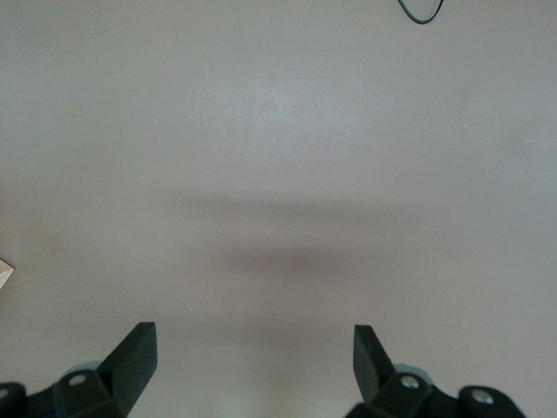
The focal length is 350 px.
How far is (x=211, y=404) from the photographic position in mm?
651

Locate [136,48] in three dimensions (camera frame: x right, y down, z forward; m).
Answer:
(-0.230, -0.246, 0.541)

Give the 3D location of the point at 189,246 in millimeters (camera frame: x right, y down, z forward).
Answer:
(-164, 69, 600)

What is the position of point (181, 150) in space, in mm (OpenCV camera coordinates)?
(-168, -92, 567)

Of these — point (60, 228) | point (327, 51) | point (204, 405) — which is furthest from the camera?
point (204, 405)

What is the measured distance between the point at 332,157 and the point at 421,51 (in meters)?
0.211

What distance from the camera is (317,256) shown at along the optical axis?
60.5 cm

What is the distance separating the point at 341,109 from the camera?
555mm

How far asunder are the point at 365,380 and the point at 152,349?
3.21 inches

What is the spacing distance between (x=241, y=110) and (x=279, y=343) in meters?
0.417

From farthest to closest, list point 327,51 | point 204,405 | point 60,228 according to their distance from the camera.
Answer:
point 204,405
point 60,228
point 327,51

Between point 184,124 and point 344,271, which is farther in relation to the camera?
point 344,271

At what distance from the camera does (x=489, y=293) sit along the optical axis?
614mm

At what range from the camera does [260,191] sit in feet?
1.907

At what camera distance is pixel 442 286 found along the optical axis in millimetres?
612

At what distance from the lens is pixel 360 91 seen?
55.1cm

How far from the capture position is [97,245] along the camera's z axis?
1.969 ft

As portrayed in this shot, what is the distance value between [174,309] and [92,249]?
17.5cm

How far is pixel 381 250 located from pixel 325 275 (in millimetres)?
108

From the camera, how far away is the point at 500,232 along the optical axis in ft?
1.948

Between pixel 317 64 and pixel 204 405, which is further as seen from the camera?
pixel 204 405

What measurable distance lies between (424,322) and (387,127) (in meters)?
0.354
